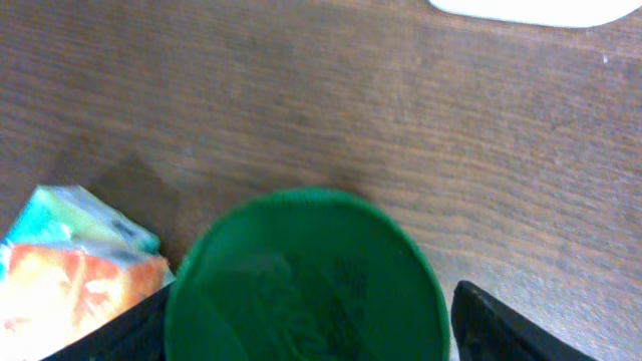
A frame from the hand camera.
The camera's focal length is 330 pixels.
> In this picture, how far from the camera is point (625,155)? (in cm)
Approx. 14.8 cm.
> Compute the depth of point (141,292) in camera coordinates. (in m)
Approx. 0.114 m.
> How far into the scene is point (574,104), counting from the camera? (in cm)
Approx. 15.1 cm.
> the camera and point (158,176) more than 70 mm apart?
Yes.
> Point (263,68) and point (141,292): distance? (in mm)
Approx. 115 mm.
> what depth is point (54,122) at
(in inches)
Approx. 6.9 in.
